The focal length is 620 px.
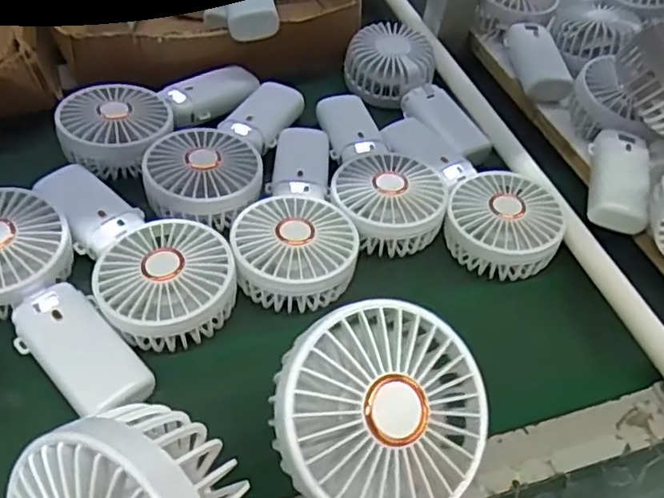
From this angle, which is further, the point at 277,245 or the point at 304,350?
the point at 277,245

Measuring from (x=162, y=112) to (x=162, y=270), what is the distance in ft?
0.545

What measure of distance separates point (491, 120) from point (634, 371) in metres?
0.248

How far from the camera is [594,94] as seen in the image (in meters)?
0.534

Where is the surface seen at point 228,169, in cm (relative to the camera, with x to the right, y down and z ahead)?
(-7.7, -5.9, 46.1)

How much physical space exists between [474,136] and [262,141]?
189mm

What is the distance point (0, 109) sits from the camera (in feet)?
1.606

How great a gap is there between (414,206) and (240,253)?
0.133 meters

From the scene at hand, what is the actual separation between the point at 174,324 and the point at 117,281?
5.0cm

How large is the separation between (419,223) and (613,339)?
15.9 cm

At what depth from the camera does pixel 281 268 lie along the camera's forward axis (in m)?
0.406

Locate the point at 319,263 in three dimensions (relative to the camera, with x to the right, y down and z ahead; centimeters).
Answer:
(-0.8, 0.9, 41.0)

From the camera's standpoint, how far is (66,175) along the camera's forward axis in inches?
18.25

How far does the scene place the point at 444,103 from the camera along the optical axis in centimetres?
56.4

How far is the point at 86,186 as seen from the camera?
1.491ft

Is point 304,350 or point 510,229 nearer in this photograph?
point 304,350

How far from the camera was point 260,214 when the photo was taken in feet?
1.434

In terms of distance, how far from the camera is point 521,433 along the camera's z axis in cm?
38.6

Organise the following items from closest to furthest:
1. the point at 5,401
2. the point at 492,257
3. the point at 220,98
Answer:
the point at 5,401 → the point at 492,257 → the point at 220,98

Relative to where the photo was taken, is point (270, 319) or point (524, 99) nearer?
point (270, 319)

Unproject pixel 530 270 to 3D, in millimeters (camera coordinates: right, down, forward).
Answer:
(148, 16, 460)

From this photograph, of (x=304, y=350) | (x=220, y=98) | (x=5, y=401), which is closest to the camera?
(x=304, y=350)

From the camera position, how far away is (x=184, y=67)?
1.816ft
